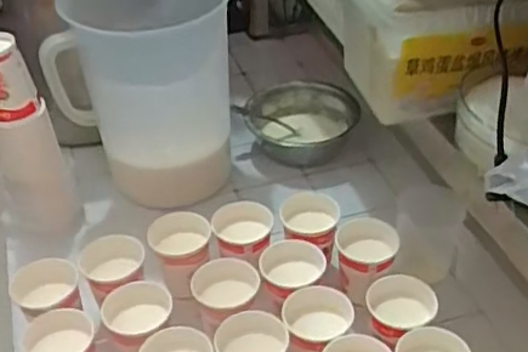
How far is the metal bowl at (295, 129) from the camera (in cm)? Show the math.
Edges: (230, 108), (360, 108)
Physical size ≈ 18.9 cm
Size in pixels = 360 - 230 = 130 px
Focal length ≈ 700 px
Distance from the camera = focal length · physical size / size in pixels = 700 · 18.9 / 130 = 101.8 cm
